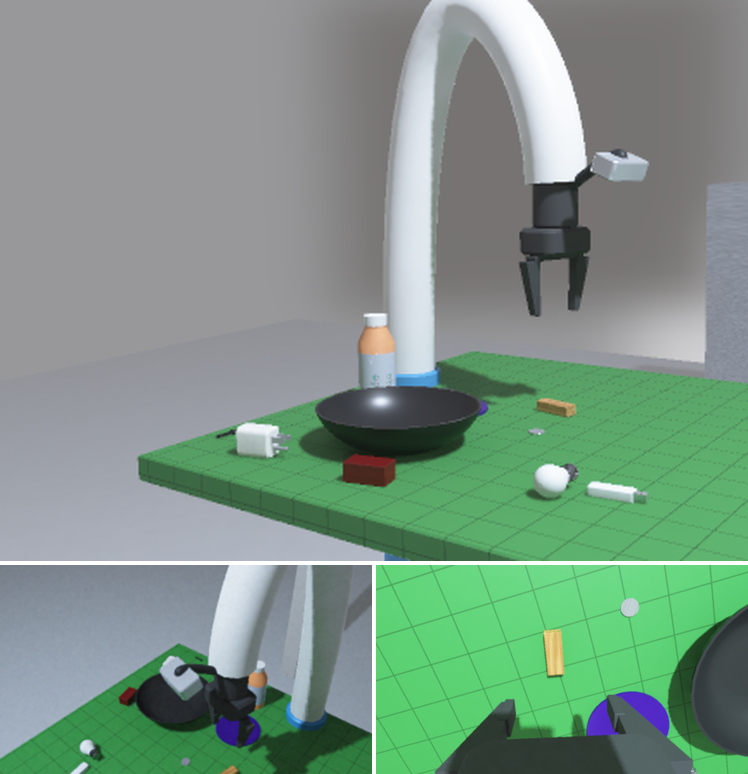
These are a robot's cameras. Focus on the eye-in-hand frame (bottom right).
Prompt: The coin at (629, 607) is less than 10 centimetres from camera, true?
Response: No.

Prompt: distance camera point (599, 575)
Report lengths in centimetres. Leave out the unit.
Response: 27.6

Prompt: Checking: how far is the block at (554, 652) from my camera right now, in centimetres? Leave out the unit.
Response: 28.9

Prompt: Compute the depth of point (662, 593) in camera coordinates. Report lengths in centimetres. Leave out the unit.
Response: 28.5

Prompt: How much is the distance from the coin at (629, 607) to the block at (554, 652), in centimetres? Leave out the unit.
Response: 9.1

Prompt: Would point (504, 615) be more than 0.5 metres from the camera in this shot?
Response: No.

